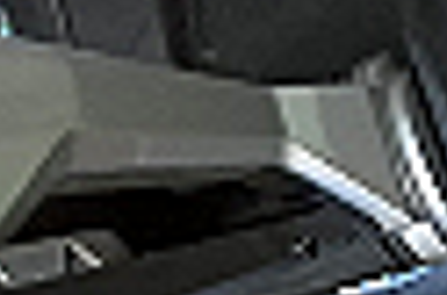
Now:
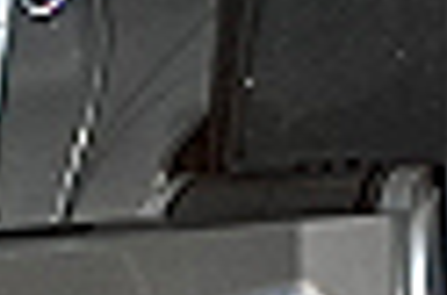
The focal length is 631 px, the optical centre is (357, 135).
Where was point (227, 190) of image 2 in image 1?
hidden
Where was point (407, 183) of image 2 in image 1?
[372, 67]
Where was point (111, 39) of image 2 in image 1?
hidden
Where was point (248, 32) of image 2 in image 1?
[194, 14]
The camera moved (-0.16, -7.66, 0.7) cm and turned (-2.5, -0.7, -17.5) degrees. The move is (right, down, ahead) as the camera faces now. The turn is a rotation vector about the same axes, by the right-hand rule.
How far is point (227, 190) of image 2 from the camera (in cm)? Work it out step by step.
Match in image 1: hidden, so can't triangulate
Depth: about 38.4 cm
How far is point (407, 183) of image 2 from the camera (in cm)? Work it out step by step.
Match in image 1: (372, 67)
Lens distortion: small
With the camera's turn undone = (372, 67) rotated by (2.5, 0.7, 17.5) degrees = (404, 48)
Shift in y = 48 - 183 = -135 px
Pixels from centre = 48 - 135 = -87 px
Depth = (focal length * move down - pixels from centre * move ahead) / shift = (631 * (-7.66) - (-87) * 0.7) / (-135) = (-4833.46 - (-60.9)) / (-135) = -4772.56 / (-135) = 35.4 cm
